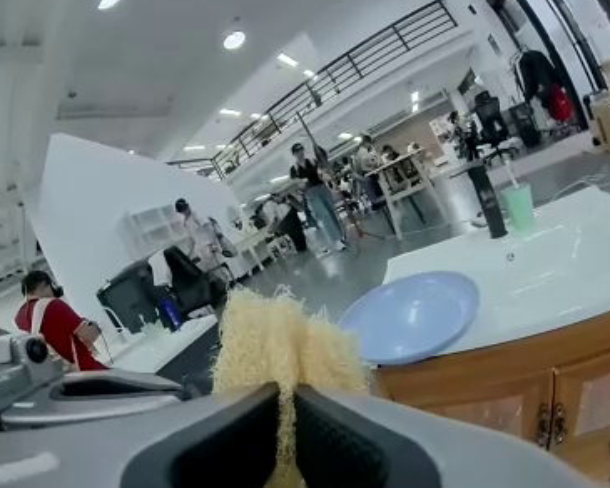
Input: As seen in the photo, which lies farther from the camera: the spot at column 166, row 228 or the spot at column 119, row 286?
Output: spot at column 166, row 228
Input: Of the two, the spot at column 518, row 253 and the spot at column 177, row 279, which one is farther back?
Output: spot at column 177, row 279
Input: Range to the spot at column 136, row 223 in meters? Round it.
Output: 3.1
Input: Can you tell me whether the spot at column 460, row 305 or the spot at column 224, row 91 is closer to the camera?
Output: spot at column 460, row 305
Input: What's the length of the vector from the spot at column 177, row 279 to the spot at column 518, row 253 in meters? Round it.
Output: 2.2
